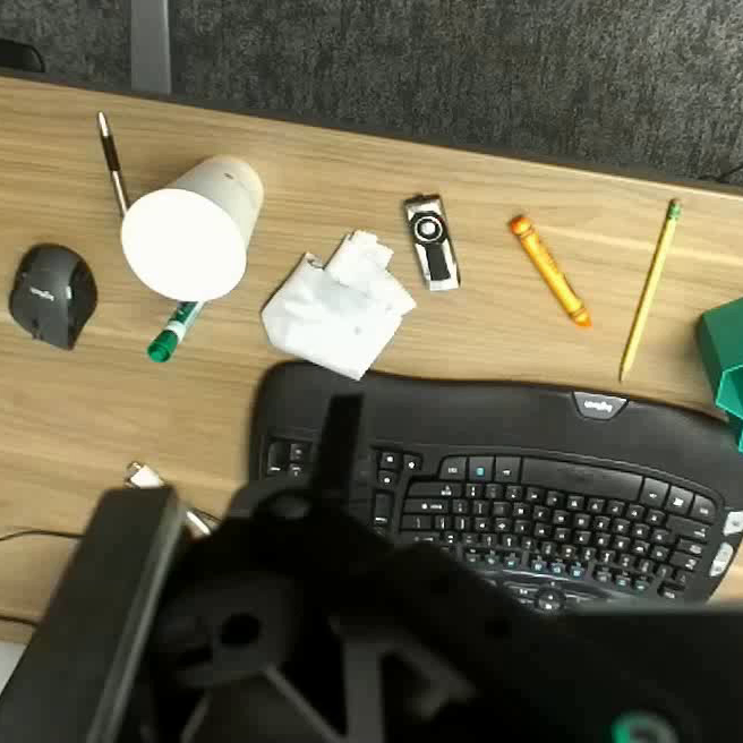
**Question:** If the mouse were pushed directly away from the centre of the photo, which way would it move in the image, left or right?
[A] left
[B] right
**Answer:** A

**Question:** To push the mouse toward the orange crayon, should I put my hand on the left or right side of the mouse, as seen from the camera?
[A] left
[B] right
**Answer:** A

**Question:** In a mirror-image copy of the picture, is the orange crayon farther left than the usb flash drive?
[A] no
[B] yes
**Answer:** B

